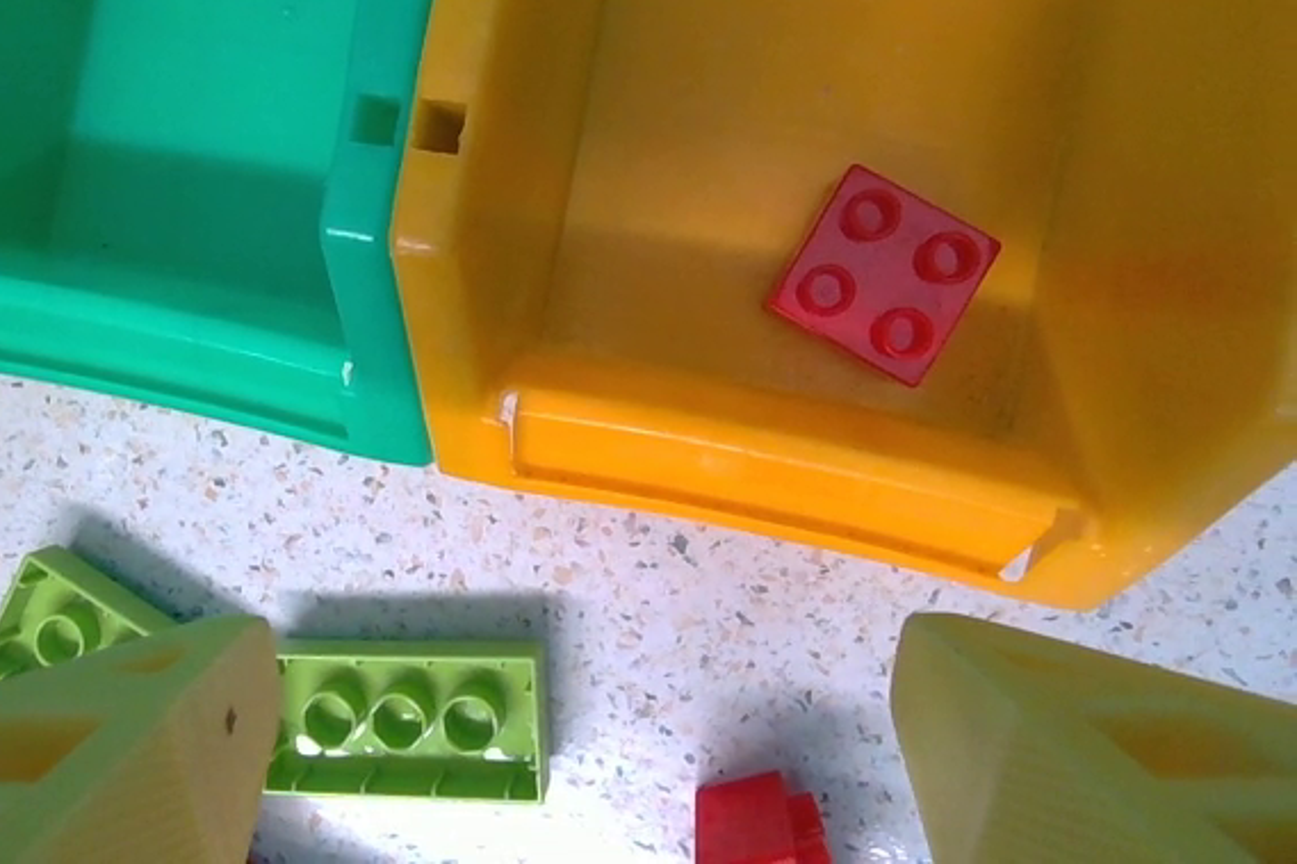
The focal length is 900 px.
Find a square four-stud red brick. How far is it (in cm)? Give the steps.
Position in the image: (883, 274)
Opposite edges: (810, 231), (957, 319)
Apparent size = sqrt((957 - 810)**2 + (319 - 231)**2) = 171 px
Real size ~ 3.1 cm
Distance = focal length * real size / apparent size = 900 * 3.1 / 171 = 16.3 cm
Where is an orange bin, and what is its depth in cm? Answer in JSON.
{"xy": [751, 436], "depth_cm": 14.8}
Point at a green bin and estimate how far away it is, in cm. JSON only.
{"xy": [112, 329], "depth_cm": 16.7}
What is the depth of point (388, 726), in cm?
19.6
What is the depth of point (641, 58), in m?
0.192
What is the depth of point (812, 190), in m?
0.187
